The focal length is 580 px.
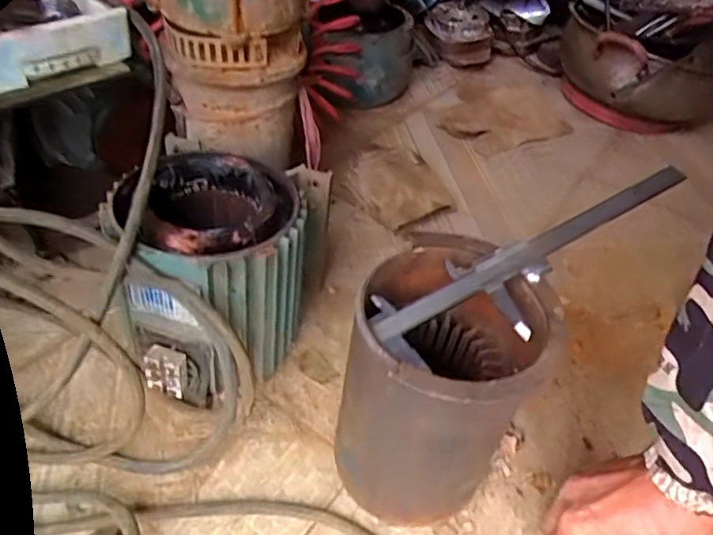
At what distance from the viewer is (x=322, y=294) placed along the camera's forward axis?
64.8 centimetres

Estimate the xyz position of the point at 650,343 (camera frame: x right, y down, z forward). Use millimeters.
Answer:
(322, 83, 636)

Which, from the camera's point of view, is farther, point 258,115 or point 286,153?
point 286,153

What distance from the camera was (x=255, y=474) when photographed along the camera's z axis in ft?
1.57

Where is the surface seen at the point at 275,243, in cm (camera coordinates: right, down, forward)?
(-6.3, -1.9, 45.4)

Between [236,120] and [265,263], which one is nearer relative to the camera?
[265,263]

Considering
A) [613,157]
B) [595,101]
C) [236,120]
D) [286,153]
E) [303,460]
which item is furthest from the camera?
[595,101]

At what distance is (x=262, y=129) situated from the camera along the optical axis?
0.61 m

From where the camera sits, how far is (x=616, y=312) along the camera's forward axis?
2.191 feet

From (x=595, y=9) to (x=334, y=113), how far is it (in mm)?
563

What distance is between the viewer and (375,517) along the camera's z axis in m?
0.46

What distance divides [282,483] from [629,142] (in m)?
0.83

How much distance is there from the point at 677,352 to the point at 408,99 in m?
0.79

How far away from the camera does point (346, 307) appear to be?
0.64m

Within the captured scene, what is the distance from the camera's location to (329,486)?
478 mm

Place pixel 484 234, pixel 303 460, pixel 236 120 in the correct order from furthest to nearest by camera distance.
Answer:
1. pixel 484 234
2. pixel 236 120
3. pixel 303 460

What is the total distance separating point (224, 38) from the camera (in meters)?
0.52

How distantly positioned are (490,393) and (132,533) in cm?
26.7

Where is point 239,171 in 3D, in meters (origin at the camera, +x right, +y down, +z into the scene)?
(-0.104, -0.085, 0.515)

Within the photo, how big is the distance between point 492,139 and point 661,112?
343 mm

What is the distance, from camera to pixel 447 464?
0.39 metres

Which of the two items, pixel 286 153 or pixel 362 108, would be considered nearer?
pixel 286 153

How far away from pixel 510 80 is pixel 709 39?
358mm
